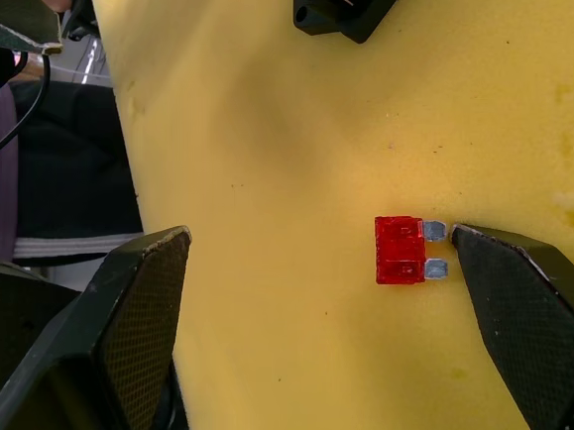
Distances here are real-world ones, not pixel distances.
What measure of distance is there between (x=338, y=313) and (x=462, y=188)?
5.3 centimetres

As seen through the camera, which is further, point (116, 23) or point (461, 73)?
point (116, 23)

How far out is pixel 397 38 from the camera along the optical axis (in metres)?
0.114

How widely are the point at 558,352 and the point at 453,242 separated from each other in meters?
0.039

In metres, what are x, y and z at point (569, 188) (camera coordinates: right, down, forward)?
(0.060, -0.006, 0.082)

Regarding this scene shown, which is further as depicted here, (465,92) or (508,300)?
(465,92)

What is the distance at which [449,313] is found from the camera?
3.90 inches

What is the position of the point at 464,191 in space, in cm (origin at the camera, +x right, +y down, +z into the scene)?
(4.5, -0.6, 9.8)

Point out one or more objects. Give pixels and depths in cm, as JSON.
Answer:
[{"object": "red fuse", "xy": [401, 251], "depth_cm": 10.4}]

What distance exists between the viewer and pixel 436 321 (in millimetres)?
101

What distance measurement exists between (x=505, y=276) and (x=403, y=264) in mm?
28

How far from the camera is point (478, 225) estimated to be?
0.316 feet

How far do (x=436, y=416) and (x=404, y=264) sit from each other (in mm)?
38

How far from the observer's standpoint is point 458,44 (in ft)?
0.327

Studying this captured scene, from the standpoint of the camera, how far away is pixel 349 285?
121mm

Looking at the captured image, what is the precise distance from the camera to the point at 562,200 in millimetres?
83

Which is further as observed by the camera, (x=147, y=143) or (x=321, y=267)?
(x=147, y=143)

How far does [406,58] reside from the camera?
11.1cm
